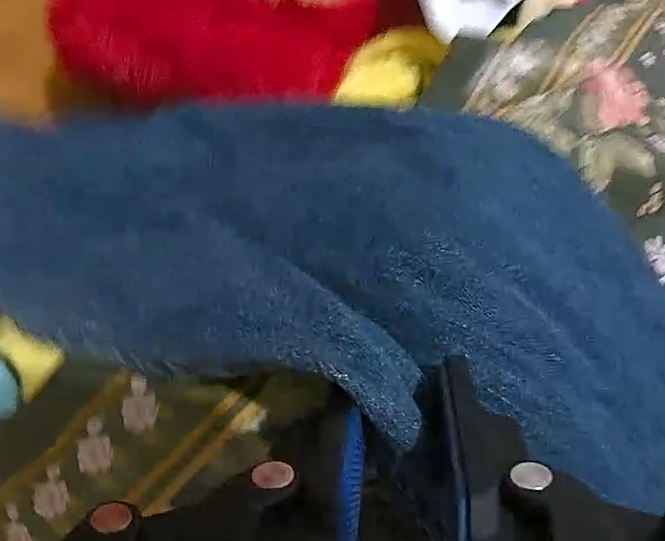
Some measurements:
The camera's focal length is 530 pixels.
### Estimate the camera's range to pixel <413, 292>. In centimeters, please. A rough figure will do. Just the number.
14

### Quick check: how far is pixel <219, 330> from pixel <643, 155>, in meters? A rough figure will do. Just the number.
0.21

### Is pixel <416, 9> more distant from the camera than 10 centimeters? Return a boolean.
true

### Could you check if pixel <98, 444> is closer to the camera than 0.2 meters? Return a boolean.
true

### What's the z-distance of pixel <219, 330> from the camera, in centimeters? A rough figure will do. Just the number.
12

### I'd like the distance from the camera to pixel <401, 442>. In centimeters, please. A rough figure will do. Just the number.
10

